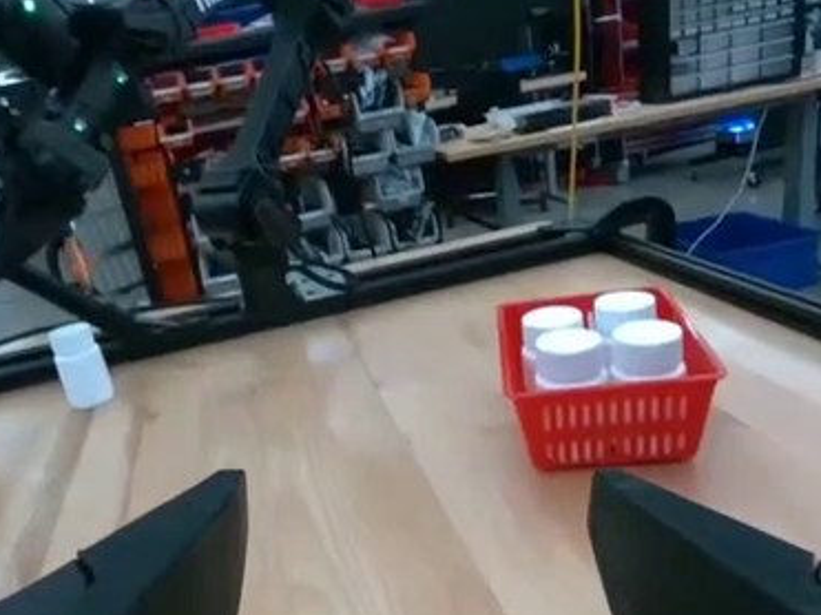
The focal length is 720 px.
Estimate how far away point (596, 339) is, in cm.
40.2
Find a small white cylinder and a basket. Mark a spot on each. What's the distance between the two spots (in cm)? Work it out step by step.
Small white cylinder: at (80, 361), depth ~ 62.0 cm
Basket: at (620, 423), depth ~ 39.1 cm
Difference in the image plane ~ 38.4 cm
Depth difference = 62.0 - 39.1 = 22.9 cm
Straight-line distance = sqrt(difference in the image plane**2 + depth difference**2) = sqrt(38.4**2 + 22.9**2) = 44.7 cm
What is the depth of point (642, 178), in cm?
461.2
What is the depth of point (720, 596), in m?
0.074
